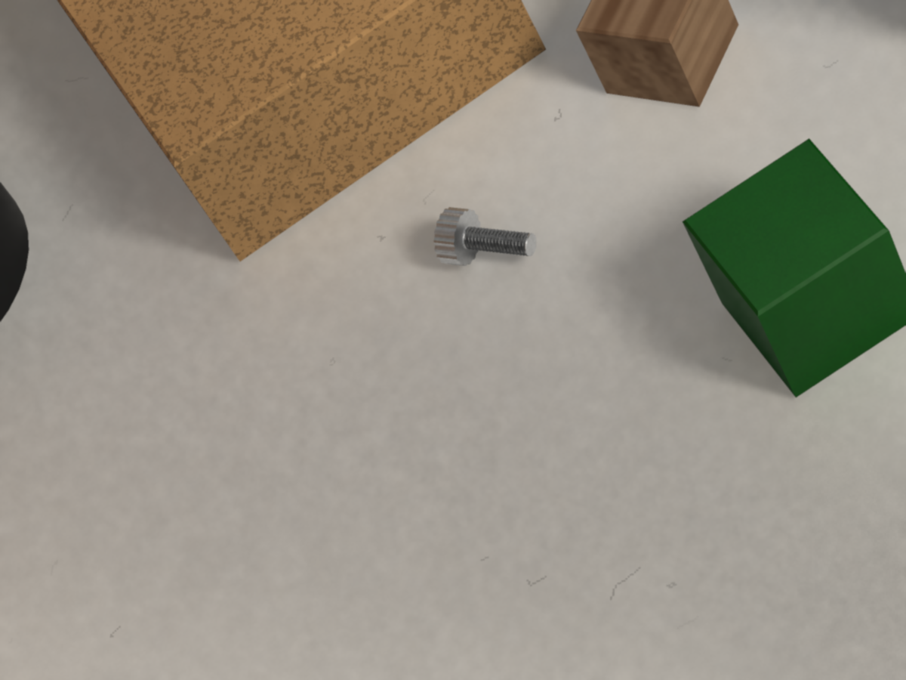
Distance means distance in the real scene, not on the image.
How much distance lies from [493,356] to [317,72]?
86 mm

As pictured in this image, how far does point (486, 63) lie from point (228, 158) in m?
0.074

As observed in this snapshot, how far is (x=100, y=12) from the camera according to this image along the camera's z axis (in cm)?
77.8

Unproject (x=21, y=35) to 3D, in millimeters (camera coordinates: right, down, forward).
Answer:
(-125, -88, 851)

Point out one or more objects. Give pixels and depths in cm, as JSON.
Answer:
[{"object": "bolt", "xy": [471, 238], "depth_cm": 73.5}]

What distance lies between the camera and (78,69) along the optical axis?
2.736ft

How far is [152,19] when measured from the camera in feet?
2.526

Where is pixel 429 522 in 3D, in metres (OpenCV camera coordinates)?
(-0.006, 0.044, 0.701)

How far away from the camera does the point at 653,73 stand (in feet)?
2.428

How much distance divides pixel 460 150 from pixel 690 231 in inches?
4.12

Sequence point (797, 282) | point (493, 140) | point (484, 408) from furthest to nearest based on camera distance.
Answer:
1. point (493, 140)
2. point (484, 408)
3. point (797, 282)

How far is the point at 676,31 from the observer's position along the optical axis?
72.6 cm

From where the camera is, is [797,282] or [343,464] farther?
[343,464]

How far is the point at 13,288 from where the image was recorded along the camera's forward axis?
2.593ft

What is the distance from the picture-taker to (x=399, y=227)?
758mm

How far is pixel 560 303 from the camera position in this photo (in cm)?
72.5

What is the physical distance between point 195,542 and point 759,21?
19.6 cm

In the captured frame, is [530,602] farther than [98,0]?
No
